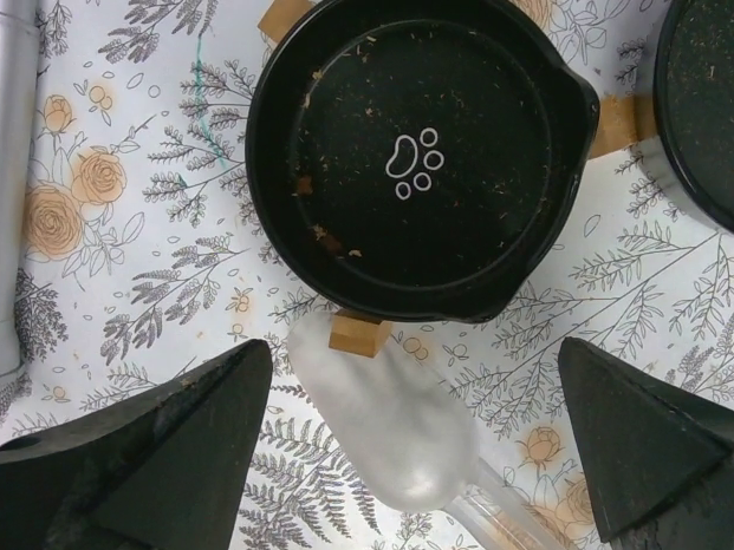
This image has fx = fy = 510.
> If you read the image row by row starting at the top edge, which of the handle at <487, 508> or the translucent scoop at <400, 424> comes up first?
the translucent scoop
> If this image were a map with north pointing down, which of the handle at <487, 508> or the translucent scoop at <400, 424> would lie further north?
the handle
